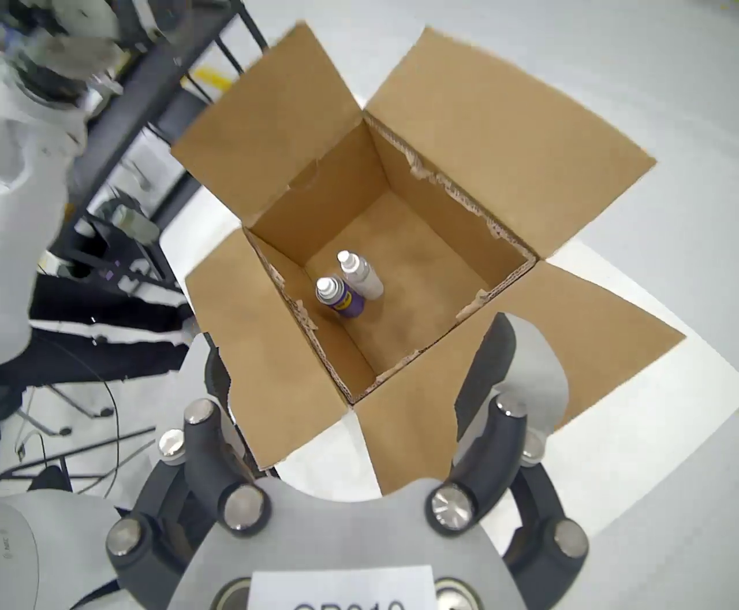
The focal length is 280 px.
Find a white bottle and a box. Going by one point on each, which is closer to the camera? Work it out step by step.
White bottle: at (360, 276), depth: about 38.6 cm
Box: at (468, 170), depth: about 29.6 cm
Depths: 29.6 < 38.6
Closer to the camera: box
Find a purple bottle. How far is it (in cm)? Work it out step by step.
Position in the image: (335, 293)
Edge pixels: (331, 308), (347, 284)
Size in pixels = sqrt((347 - 331)^2 + (308 - 284)^2) = 29 px
Real size: about 4.1 cm
Depth = focal length * real size / size in pixels = 280 * 4.1 / 29 = 39.6 cm
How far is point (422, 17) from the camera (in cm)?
143.6
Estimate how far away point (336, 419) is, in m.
0.287
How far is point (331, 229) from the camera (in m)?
0.516
